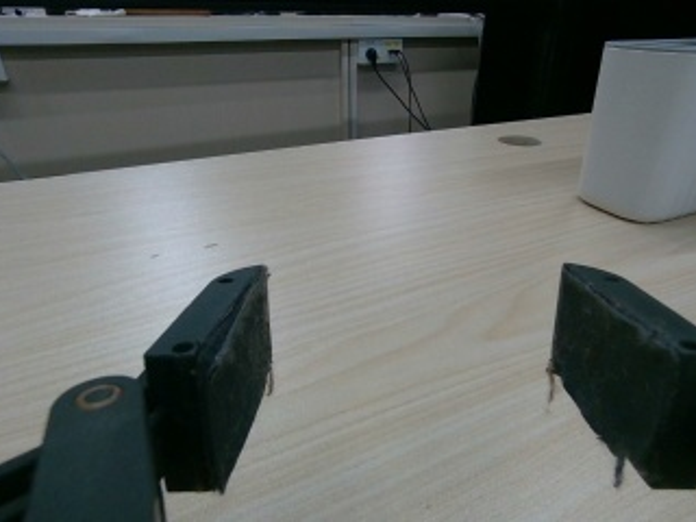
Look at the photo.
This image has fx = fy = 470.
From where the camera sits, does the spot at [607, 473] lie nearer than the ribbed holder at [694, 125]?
yes
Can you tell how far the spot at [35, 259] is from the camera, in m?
It's 0.279m away.
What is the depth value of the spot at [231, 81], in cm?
144.5cm or so.
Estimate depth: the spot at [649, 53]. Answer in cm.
Approximately 27.7cm.
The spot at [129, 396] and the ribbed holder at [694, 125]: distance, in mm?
Roughly 344mm in a straight line.
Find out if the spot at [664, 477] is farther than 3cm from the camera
yes
